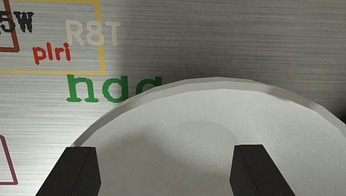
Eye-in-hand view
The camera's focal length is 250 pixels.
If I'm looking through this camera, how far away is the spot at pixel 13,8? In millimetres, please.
Roughly 126 millimetres from the viewpoint.

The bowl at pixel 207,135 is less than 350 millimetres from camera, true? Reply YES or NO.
YES

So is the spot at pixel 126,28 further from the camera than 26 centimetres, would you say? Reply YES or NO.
NO

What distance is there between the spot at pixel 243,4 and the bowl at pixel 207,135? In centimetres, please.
roughly 8.0 centimetres

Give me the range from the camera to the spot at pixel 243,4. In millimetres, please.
About 128 millimetres.

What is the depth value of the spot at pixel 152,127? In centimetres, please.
15.2 centimetres, roughly.

